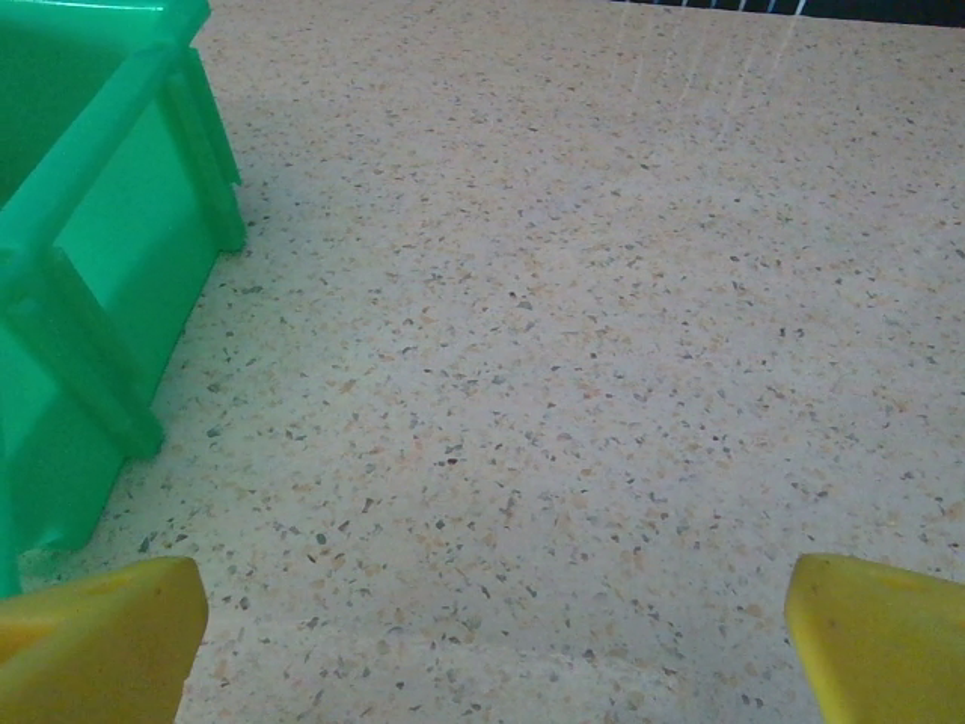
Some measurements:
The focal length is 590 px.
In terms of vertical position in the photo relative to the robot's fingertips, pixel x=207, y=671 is further down.
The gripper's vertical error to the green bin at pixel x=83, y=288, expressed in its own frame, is 1.1 inches up.
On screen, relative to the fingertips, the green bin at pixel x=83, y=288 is higher.
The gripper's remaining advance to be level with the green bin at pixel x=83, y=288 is 2.4 inches.
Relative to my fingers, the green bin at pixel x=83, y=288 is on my left.
